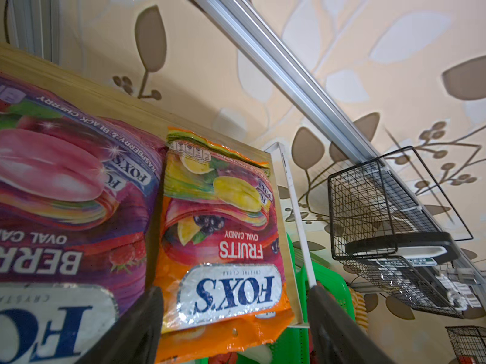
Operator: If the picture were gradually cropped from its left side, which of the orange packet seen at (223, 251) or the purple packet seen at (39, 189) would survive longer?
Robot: The orange packet.
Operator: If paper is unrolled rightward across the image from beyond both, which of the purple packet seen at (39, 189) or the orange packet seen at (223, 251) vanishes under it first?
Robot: The purple packet.
